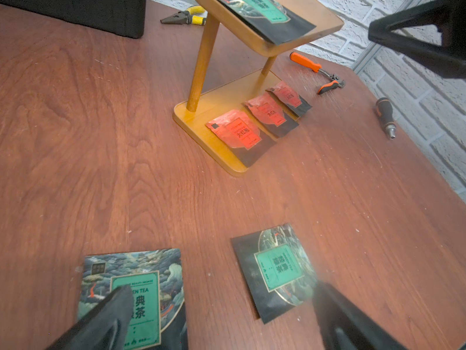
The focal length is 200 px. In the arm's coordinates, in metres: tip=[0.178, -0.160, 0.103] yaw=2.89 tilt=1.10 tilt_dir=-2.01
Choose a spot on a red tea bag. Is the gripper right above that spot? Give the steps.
Red tea bag: pixel (264, 108)
Going straight down, the gripper lands at: (185, 305)
Gap right in the picture: about 0.108 m
Gap up in the picture: about 0.286 m
Picture right, in the arm's axes = (cos(yaw), sin(yaw)) = (cos(2.89), sin(2.89)) = (-0.969, 0.249)
Picture up, in the arm's axes = (-sin(yaw), cos(yaw)) = (-0.249, -0.969)
Move = gap right * picture right + gap up * picture up = 0.108 * (-0.969, 0.249) + 0.286 * (-0.249, -0.969) = (-0.176, -0.250) m
New position = tip + move = (0.178, -0.160) + (-0.176, -0.250) = (0.002, -0.410) m
Distance to move = sqrt((-0.176)^2 + (-0.250)^2) = 0.306 m
Lined up (within 0.02 m)? 0.306 >= 0.02, so no
